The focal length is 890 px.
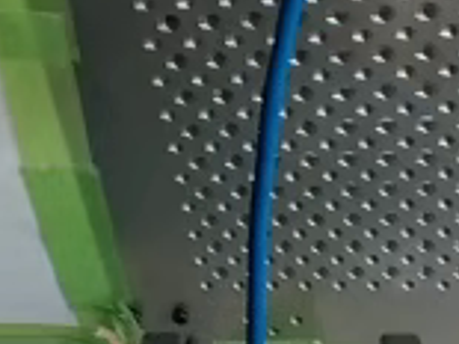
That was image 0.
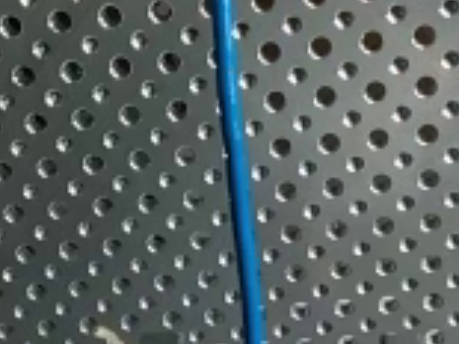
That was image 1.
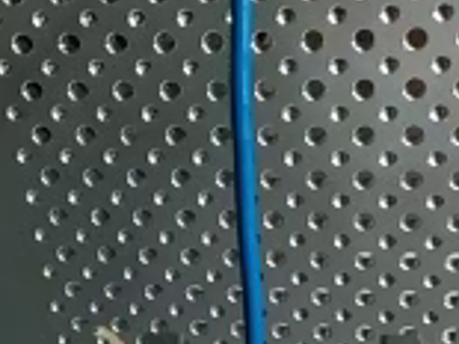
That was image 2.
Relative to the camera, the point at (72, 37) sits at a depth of 0.379 m.
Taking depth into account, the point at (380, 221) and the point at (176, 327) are 0.116 m apart.
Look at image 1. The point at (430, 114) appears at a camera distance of 0.359 m.
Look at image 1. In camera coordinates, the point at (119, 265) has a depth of 0.401 m.
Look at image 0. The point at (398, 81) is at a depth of 0.430 m.
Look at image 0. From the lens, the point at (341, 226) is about 0.489 m away.
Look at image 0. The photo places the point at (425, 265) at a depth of 0.497 m.
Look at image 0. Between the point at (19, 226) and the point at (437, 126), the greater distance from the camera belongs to the point at (19, 226).
